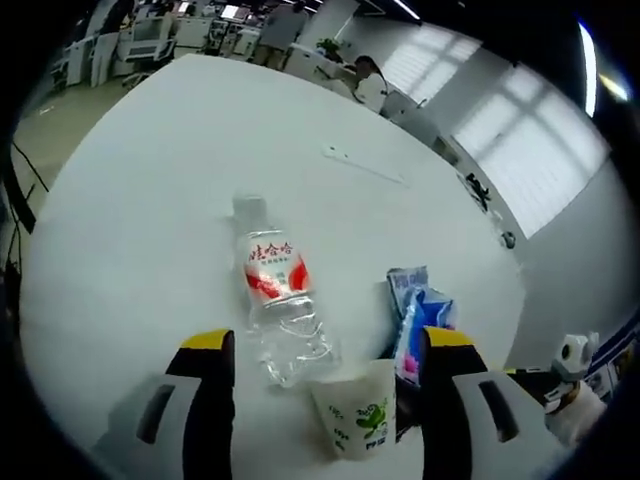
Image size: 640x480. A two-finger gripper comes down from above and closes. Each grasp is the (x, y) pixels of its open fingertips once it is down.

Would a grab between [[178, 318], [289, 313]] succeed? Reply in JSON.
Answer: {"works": false, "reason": "finger_hits_object"}

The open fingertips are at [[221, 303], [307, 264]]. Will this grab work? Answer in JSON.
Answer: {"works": true}

